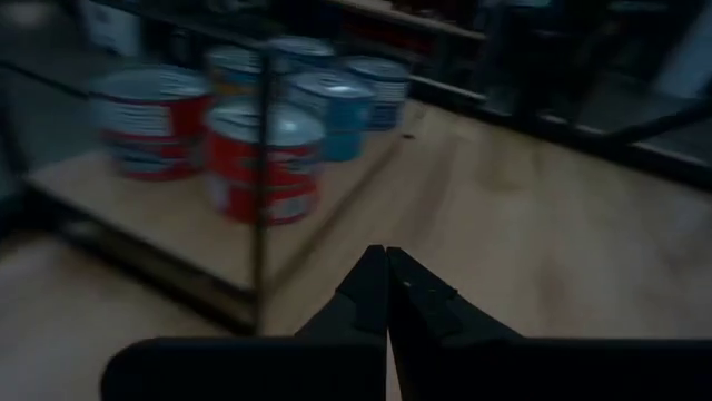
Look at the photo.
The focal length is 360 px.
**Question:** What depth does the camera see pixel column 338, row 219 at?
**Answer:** 0.344 metres

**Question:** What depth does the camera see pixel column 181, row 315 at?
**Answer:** 0.231 metres

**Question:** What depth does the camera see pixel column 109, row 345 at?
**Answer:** 0.206 metres

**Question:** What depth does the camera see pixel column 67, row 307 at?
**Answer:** 0.220 metres

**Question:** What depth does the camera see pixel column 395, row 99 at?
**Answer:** 0.399 metres

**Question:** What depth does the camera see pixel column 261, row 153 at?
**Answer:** 0.165 metres

